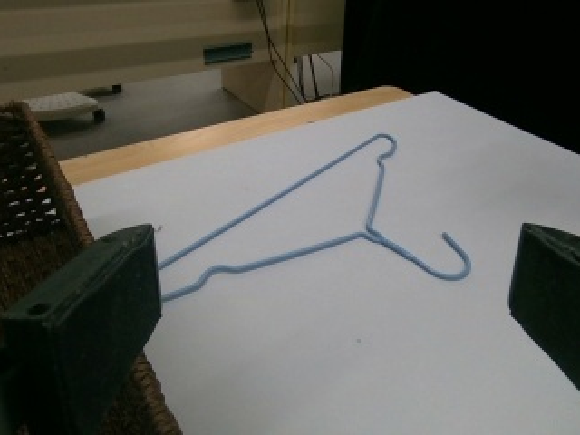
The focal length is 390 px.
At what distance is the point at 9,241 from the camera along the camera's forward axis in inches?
13.09

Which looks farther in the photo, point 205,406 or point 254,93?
point 254,93

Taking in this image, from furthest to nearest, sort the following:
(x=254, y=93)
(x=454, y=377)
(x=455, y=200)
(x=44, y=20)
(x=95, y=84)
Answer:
(x=254, y=93) > (x=95, y=84) > (x=44, y=20) > (x=455, y=200) > (x=454, y=377)

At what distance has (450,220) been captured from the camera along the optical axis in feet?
1.349

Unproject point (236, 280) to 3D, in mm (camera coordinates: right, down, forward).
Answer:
(-45, 52, 330)

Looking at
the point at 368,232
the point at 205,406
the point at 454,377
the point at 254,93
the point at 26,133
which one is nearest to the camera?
the point at 205,406

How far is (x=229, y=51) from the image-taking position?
154.2cm

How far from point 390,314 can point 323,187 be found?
17.7cm

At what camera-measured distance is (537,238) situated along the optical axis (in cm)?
8.3

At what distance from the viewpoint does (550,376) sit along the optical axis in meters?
0.276

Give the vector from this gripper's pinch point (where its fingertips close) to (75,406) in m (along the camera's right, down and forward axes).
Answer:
(-0.044, 0.022, -0.052)

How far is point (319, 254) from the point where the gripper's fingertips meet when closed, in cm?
24.9

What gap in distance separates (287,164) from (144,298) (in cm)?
40.2

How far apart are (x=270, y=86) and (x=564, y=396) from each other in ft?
5.716

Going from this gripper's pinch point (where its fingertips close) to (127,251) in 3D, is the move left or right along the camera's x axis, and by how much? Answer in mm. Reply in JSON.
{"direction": "left", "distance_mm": 43}

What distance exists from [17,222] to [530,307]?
1.229ft

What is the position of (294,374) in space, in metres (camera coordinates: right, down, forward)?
(0.003, 0.107, 0.268)

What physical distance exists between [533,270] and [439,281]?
0.894 feet

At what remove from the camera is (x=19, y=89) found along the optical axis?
3.990 feet

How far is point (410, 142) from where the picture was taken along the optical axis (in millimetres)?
540

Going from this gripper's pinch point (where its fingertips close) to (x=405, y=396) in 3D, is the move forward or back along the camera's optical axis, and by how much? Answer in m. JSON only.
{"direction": "forward", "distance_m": 0.147}

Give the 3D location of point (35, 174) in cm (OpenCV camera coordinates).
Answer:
(-20.9, -3.5, 32.3)

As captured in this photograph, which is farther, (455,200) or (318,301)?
(455,200)

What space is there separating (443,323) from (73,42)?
137.4cm

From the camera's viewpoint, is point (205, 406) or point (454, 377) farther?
point (454, 377)

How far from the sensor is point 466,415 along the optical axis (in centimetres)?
25.2

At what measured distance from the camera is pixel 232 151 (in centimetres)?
49.4
